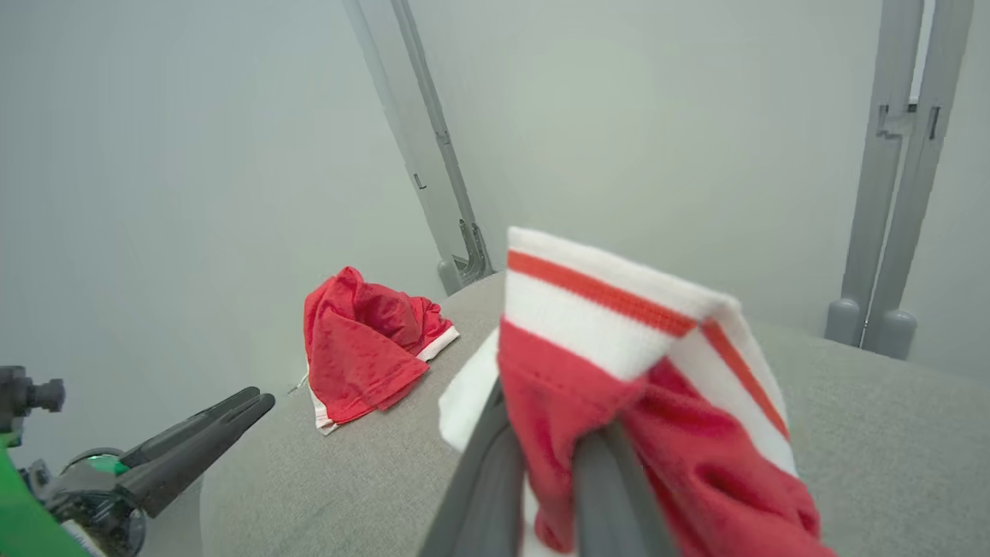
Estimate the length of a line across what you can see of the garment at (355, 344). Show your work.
Physical size ≈ 14.3 cm
Endpoints: (307, 296), (405, 394)
Size in the image = √((405 − 307)² + (394 − 296)²) = 139 px
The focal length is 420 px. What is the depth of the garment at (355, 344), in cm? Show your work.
Depth = focal length × physical size / size in the image = 420 × 14.3 / 139 = 43.2 cm
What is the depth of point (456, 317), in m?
0.534
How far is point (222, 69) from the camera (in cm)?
70.4
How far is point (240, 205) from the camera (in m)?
0.770
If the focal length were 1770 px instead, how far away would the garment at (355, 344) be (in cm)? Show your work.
Depth = focal length × physical size / size in the image = 1770 × 14.3 / 139 = 182.1 cm
